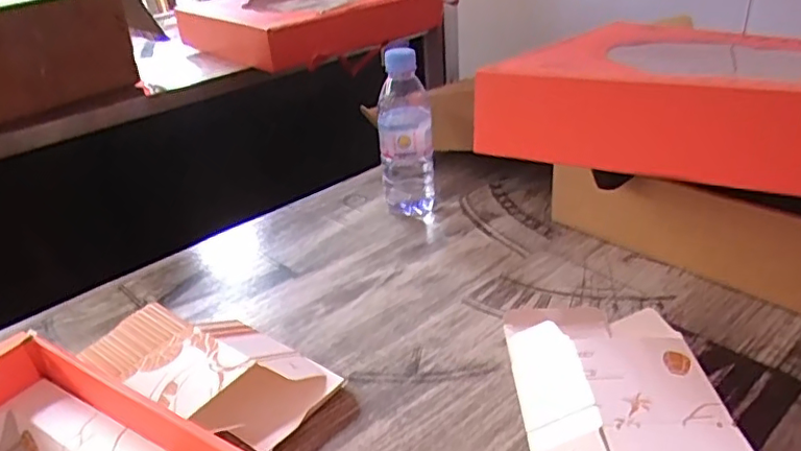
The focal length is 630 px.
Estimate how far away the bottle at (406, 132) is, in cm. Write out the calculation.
Endpoints: (403, 46), (410, 216)
Physical size ~ 18.9 cm
Size in the image = sqrt((410 - 403)**2 + (216 - 46)**2) = 170 px
Distance from the camera = focal length * physical size / size in the image = 630 * 18.9 / 170 = 70.0 cm
